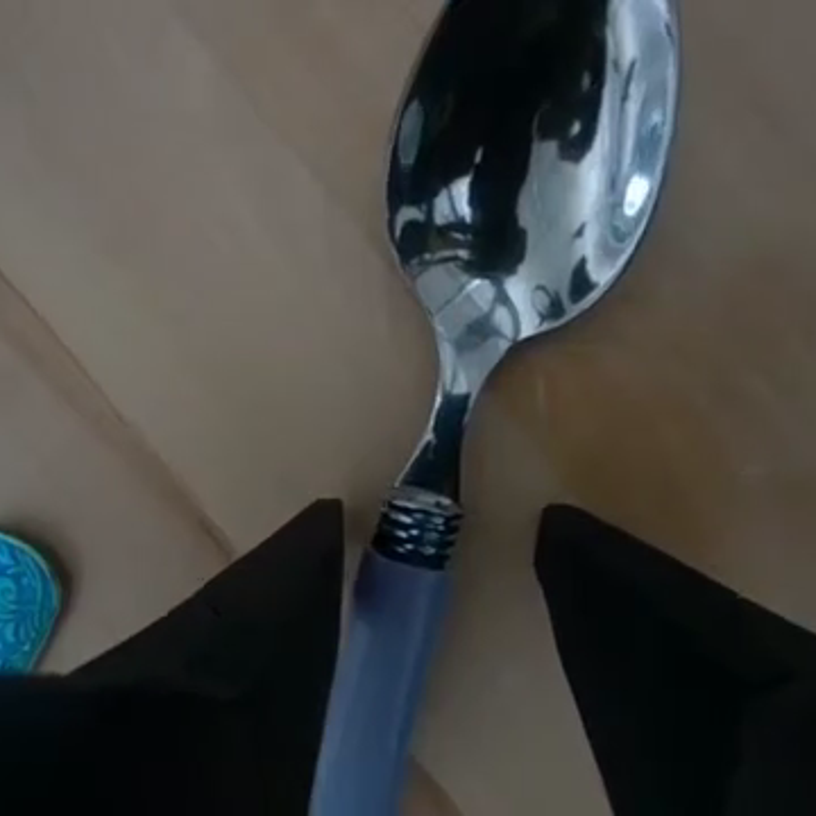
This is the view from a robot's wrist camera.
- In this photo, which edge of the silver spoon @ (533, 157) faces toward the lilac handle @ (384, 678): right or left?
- Left.
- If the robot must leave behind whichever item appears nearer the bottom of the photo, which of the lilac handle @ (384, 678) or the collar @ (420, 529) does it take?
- The collar.
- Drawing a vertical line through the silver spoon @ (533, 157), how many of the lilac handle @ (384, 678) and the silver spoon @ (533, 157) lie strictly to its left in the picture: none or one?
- One.
